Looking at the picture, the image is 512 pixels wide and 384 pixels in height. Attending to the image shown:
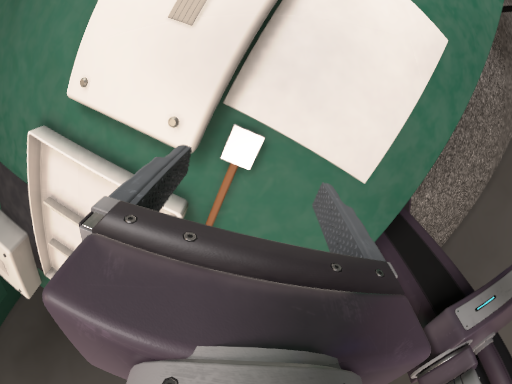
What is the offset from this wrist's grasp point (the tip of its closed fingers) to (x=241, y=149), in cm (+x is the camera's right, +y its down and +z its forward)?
(-2.1, -5.3, 15.8)

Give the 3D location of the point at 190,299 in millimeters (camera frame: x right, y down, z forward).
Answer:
(-15, 25, 47)

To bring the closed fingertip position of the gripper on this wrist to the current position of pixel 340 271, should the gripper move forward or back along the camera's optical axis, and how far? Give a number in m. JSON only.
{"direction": "back", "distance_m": 0.114}

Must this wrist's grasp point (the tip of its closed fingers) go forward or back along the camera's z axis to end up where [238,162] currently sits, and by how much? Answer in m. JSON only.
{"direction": "forward", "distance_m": 0.168}

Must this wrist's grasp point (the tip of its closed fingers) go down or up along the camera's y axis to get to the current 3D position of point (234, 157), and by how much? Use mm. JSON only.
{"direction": "up", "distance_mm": 42}

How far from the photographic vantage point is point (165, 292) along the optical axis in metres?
0.046

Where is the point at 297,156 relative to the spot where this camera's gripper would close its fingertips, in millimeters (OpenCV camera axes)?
(68, -45, 174)

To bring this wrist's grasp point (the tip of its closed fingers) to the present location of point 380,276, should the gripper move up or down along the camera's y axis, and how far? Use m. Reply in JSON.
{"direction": "down", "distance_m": 0.044}

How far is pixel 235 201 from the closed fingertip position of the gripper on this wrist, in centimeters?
21.7

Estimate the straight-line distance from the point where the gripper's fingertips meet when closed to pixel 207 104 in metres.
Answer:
0.163

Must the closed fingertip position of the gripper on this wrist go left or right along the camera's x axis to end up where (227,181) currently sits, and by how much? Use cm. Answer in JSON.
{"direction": "left", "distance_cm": 4.6}

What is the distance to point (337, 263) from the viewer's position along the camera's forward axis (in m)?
0.075

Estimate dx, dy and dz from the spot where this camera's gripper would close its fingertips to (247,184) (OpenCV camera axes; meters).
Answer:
(-0.013, -0.001, 0.197)

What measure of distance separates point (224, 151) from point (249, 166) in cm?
4.6

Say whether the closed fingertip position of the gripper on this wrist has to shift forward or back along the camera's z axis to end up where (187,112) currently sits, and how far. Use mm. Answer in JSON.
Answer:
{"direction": "forward", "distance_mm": 108}

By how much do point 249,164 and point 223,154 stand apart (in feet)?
0.144

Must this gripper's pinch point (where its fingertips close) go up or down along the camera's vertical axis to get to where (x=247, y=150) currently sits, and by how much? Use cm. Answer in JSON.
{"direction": "up", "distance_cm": 5.2}

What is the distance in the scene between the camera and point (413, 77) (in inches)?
11.27

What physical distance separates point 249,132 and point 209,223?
0.183m

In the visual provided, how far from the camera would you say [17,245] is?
0.399 metres
